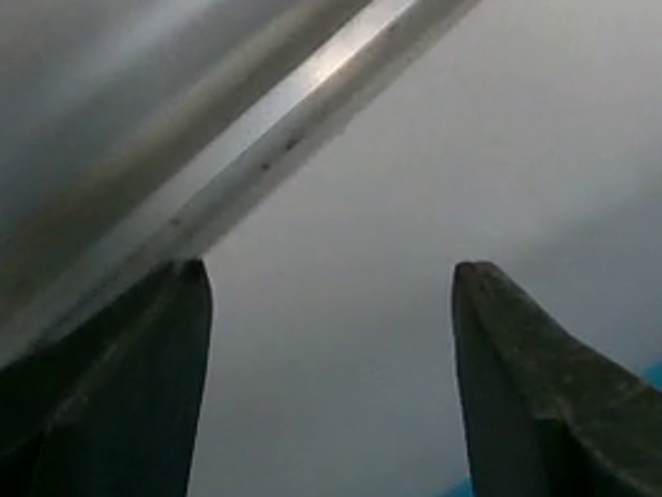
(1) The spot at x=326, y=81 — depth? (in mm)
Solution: 283 mm
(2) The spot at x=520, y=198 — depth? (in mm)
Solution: 289 mm
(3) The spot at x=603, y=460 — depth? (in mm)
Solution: 72 mm
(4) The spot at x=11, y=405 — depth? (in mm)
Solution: 92 mm
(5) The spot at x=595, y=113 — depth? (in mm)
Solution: 288 mm
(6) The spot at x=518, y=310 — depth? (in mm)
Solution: 119 mm
